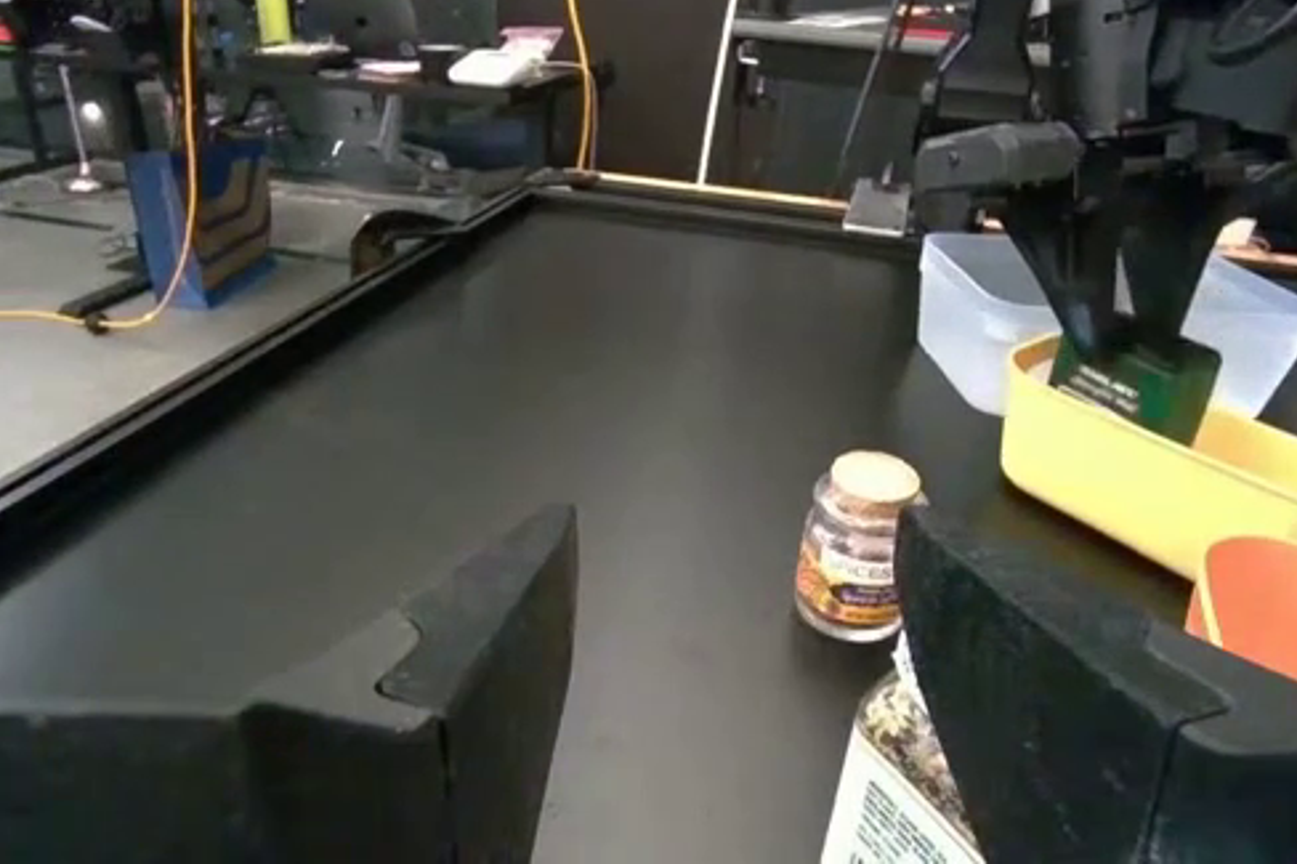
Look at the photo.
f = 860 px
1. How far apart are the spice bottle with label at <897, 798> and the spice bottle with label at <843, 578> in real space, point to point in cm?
12.6 cm.
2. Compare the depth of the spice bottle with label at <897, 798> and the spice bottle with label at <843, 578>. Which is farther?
The spice bottle with label at <843, 578>.
